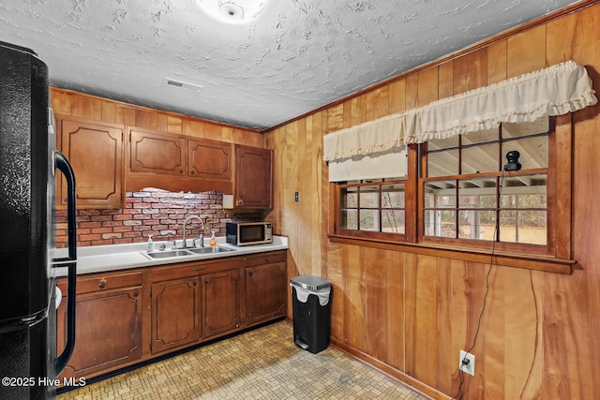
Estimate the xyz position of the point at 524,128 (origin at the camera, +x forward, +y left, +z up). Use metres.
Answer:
(1.80, -1.43, 0.46)

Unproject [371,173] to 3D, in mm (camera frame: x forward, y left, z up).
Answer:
(2529, -644, 236)

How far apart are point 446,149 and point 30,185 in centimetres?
230

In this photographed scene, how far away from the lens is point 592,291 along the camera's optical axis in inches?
58.6

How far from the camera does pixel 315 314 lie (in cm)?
271

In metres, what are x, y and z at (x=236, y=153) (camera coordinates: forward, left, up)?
(3.39, 0.76, 0.56)

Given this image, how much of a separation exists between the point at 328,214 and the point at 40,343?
2492 mm

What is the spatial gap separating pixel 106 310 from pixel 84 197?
1.00 m

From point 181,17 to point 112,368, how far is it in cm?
271

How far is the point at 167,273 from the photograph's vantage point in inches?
102

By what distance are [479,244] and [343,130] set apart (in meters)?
1.51

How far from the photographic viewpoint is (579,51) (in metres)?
1.53

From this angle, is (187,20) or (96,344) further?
(96,344)

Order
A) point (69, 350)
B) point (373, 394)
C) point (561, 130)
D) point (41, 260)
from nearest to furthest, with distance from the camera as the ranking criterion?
1. point (41, 260)
2. point (69, 350)
3. point (561, 130)
4. point (373, 394)

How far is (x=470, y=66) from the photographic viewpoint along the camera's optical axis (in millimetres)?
1937

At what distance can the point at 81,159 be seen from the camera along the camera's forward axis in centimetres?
246

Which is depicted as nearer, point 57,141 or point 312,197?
point 57,141

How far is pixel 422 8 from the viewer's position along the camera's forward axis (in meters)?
1.57

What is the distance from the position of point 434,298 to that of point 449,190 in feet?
2.68

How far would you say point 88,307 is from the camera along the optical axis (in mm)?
2234

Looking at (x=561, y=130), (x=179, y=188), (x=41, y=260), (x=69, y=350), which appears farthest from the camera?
(x=179, y=188)

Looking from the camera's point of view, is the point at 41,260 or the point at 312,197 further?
the point at 312,197

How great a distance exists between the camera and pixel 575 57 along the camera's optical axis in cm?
155
